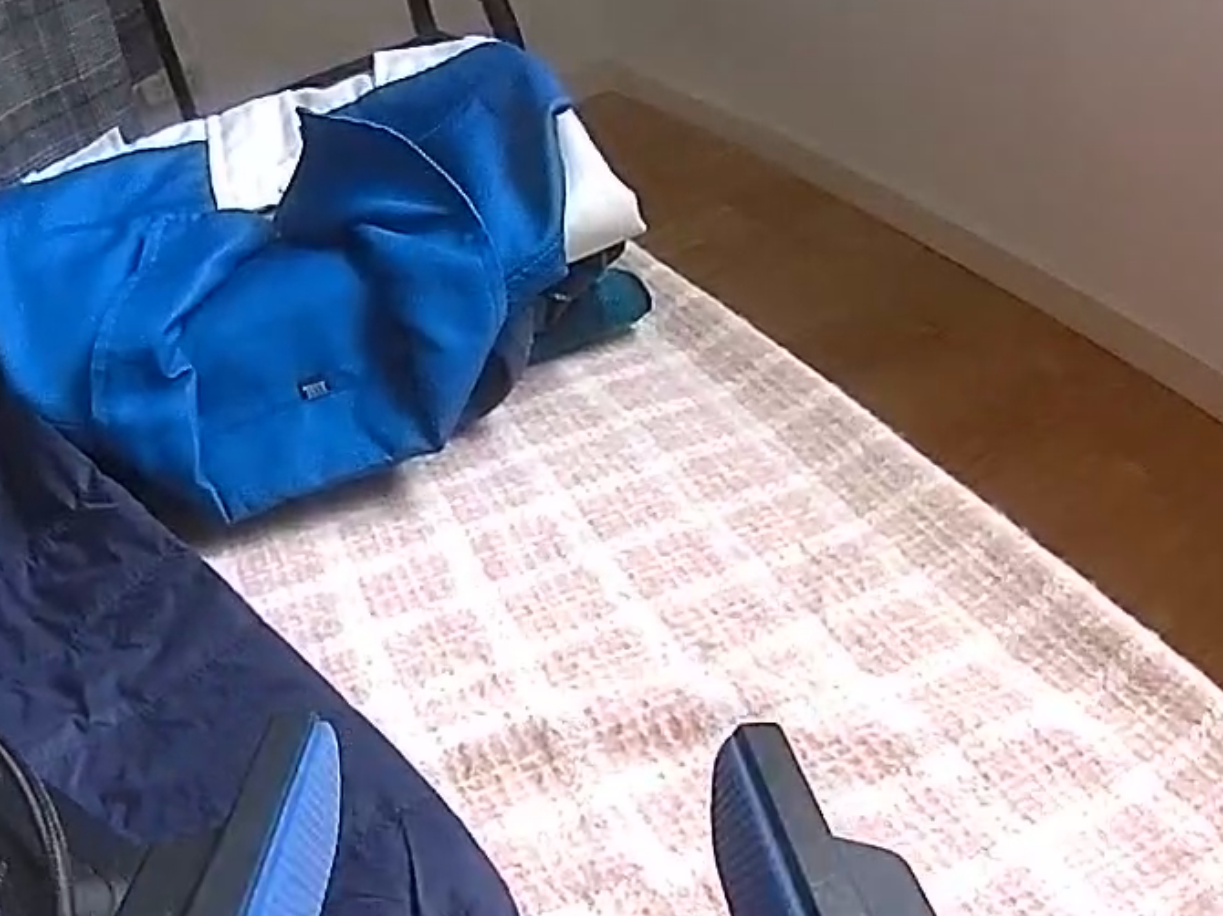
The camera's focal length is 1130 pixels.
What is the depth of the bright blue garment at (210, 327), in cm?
52.7
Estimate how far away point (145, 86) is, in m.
1.154
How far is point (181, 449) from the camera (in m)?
0.483
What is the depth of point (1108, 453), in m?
0.939
